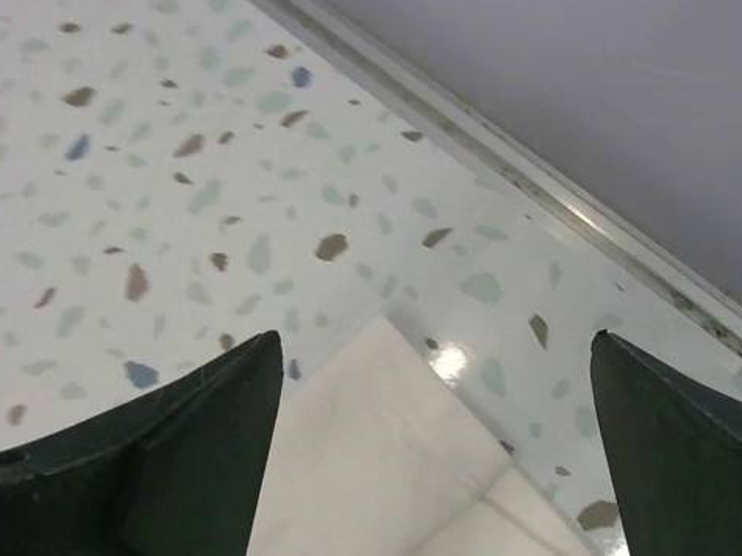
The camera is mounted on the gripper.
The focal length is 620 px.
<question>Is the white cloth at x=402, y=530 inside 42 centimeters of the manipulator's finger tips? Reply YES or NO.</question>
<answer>YES</answer>
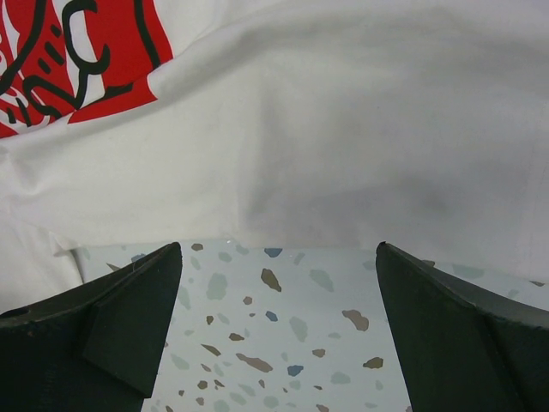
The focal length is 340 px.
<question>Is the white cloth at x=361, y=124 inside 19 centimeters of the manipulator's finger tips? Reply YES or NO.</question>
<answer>YES</answer>
